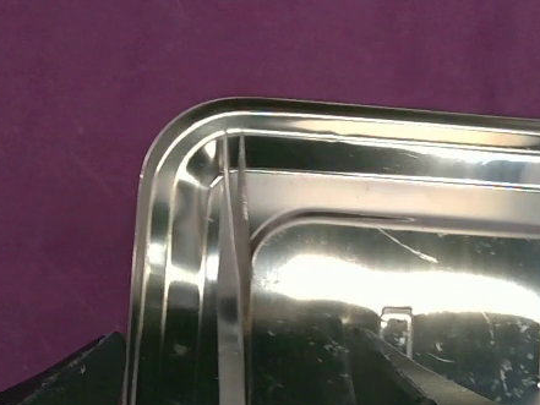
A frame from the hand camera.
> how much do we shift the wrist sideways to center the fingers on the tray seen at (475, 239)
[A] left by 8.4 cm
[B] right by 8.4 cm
B
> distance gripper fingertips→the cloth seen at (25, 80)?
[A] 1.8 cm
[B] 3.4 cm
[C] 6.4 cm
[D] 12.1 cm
D
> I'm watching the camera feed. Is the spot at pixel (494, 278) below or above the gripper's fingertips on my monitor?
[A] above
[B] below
A
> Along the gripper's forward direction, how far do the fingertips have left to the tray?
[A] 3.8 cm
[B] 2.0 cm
A
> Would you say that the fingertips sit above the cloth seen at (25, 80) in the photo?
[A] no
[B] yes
A
